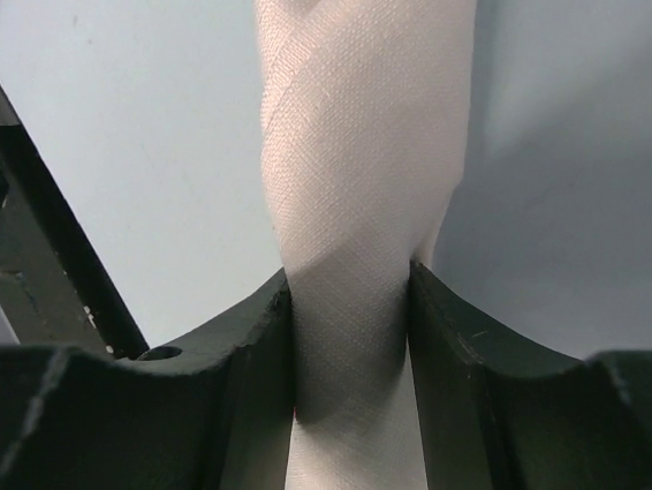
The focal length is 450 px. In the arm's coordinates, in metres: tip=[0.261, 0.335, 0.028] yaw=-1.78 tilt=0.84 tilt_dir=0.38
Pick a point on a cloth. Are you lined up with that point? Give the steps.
Cloth: at (365, 17)
Going straight down, the gripper lands at: (372, 258)
Error right in the image ≈ 0.020 m
Error up in the image ≈ 0.071 m
Image right, in the arm's axes = (cos(yaw), sin(yaw)) = (cos(-1.78), sin(-1.78)) = (-0.208, -0.978)
Image up, in the arm's axes = (-sin(yaw), cos(yaw)) = (0.978, -0.208)
Move = error right × image right + error up × image up = 0.020 × (-0.208, -0.978) + 0.071 × (0.978, -0.208) = (0.065, -0.034) m
Target = tip + move = (0.261, 0.335) + (0.065, -0.034) = (0.326, 0.301) m
Distance to move = √(0.065² + (-0.034)²) = 0.073 m
Lined up (within 0.02 m)? 0.073 ≥ 0.02, so no
